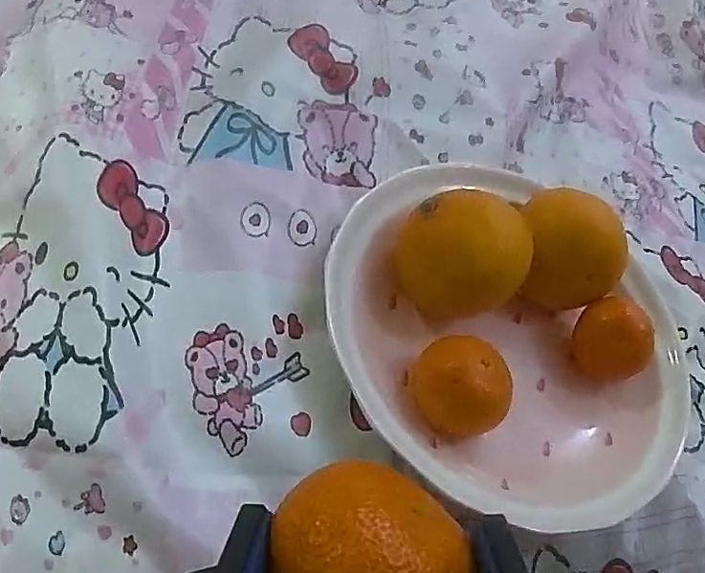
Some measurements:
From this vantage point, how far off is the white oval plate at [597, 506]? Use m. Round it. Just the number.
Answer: 0.22
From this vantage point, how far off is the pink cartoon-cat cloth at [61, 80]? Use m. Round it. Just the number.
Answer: 0.26
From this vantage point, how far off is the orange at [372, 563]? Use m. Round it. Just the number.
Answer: 0.09
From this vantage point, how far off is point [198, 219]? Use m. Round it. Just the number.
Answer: 0.26
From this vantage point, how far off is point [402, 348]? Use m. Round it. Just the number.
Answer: 0.27
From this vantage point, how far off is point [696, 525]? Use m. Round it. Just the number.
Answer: 0.24
